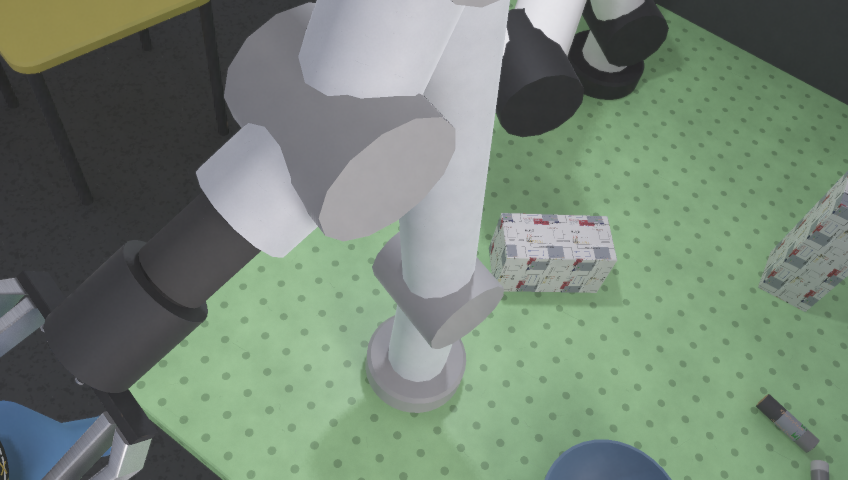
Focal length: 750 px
Prompt: distance camera the battery at (787, 423)
In inches, please. Round it. Just the number.
Response: 33

Prompt: Quick one: depth of the box at (551, 252) (inches)? Round it. Just the number.
Response: 34

Prompt: Order the spot at (788, 212) and the spot at (145, 360) by distance to the camera: which is closest?
Response: spot at (145, 360)

